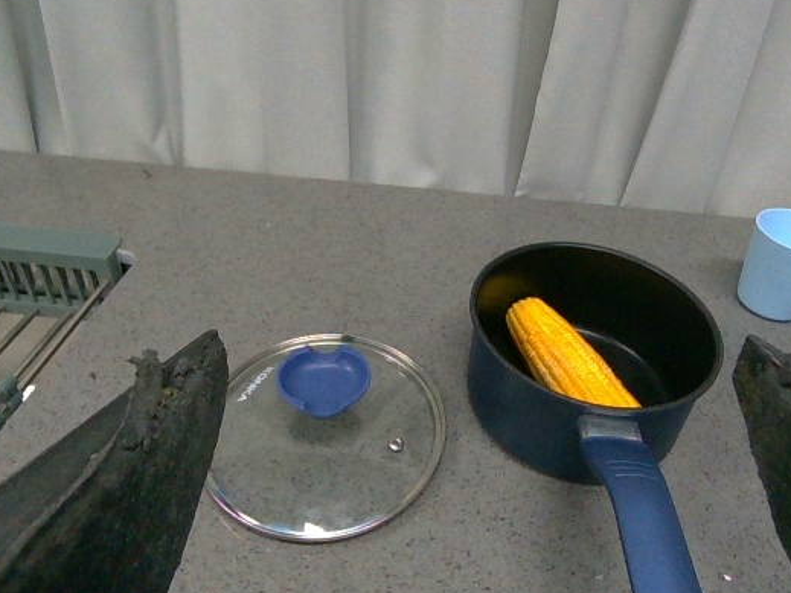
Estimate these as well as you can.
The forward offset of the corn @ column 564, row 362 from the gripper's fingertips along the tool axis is 0.235 m.
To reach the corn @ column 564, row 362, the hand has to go right.
